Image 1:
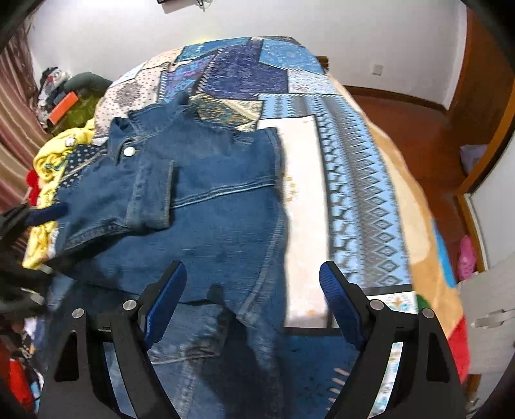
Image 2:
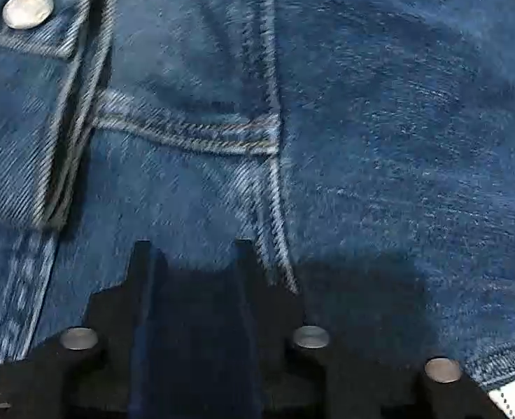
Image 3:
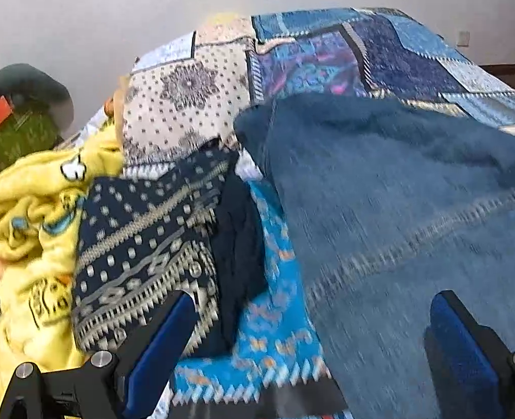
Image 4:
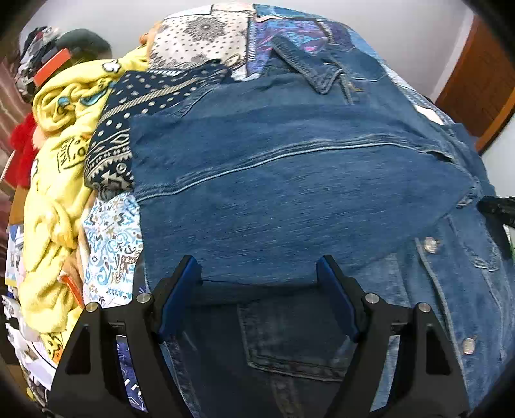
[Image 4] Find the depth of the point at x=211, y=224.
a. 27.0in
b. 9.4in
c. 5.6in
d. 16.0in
c.
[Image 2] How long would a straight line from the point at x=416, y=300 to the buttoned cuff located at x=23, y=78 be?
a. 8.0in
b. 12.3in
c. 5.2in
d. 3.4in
c.
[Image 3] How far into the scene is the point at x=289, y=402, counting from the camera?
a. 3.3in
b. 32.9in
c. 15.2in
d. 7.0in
d.
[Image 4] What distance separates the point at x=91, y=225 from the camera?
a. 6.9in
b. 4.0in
a.
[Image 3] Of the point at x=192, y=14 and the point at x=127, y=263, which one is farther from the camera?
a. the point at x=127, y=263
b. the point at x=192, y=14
b.
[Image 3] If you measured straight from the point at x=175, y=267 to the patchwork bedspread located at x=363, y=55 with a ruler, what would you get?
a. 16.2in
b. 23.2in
a.
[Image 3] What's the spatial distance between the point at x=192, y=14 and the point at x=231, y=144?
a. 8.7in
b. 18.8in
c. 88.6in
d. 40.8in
d.
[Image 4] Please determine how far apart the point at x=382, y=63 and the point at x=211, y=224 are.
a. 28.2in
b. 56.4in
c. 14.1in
a.
